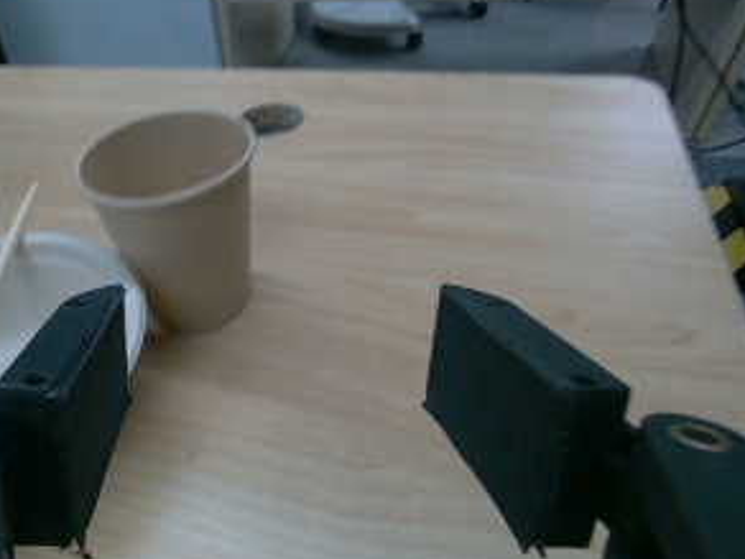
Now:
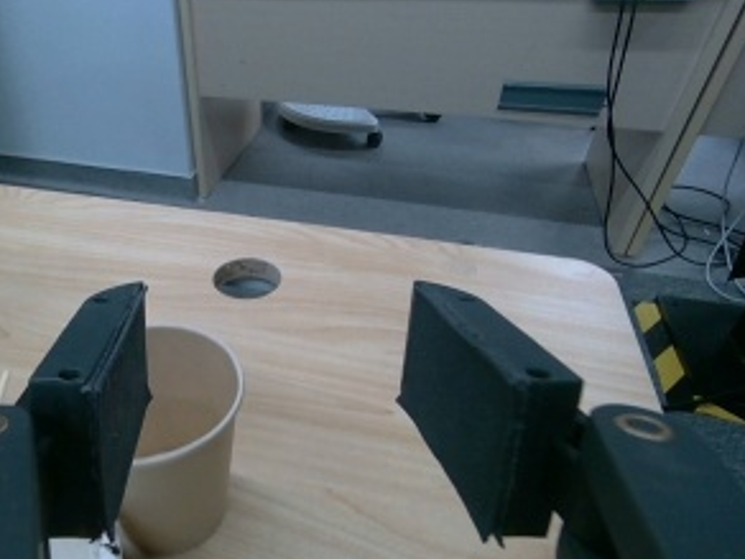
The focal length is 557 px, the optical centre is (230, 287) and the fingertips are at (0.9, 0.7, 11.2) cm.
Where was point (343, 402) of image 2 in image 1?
[367, 209]
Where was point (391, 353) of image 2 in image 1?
[415, 168]
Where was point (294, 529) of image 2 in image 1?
[315, 309]
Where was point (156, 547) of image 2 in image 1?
[183, 325]
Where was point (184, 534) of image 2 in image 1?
[211, 312]
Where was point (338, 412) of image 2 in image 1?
[360, 217]
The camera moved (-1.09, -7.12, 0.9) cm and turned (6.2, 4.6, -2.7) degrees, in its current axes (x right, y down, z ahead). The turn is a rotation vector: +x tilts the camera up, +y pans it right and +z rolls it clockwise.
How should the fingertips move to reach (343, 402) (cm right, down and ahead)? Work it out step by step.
In image 1: (367, 209)
Lens distortion: small
Corrected for the turn = (367, 209) rotated by (-6.2, -4.6, 2.7) degrees = (321, 276)
Disparity in y = 276 - 402 = -126 px
Pixels from centre = 276 - 287 = -11 px
Depth = (focal length · move down - pixels from centre · move ahead) / disparity = (557 · (-7.12) - (-11) · 0.9) / (-126) = (-3965.84 - (-9.9)) / (-126) = -3955.94 / (-126) = 31.4 cm
Right of the camera = (x - centre x) · depth / focal length = (343 - 230) · 31.4 / 557 = 6.4 cm
Down from the camera = (y - centre y) · depth / focal length = (402 - 287) · 31.4 / 557 = 6.5 cm
Offset = (right, down, depth) - fingertips = (6.4, 6.5, 31.4) - (0.9, 0.7, 11.2) = (5.5, 5.8, 20.2) cm
Between the fingers? no
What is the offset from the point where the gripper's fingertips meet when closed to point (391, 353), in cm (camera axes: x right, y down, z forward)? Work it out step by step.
In image 1: (415, 168)
Lens distortion: small
Corrected for the turn = (415, 168) rotated by (-6.2, -4.6, 2.7) degrees = (368, 239)
Disparity in y = 239 - 353 = -114 px
Pixels from centre = 239 - 287 = -48 px
Depth = (focal length · move down - pixels from centre · move ahead) / disparity = (557 · (-7.12) - (-48) · 0.9) / (-114) = (-3965.84 - (-43.2)) / (-114) = -3922.64 / (-114) = 34.4 cm
Right of the camera = (x - centre x) · depth / focal length = (391 - 230) · 34.4 / 557 = 9.9 cm
Down from the camera = (y - centre y) · depth / focal length = (353 - 287) · 34.4 / 557 = 4.1 cm
Offset = (right, down, depth) - fingertips = (9.9, 4.1, 34.4) - (0.9, 0.7, 11.2) = (9.0, 3.4, 23.2) cm
Between the fingers? no
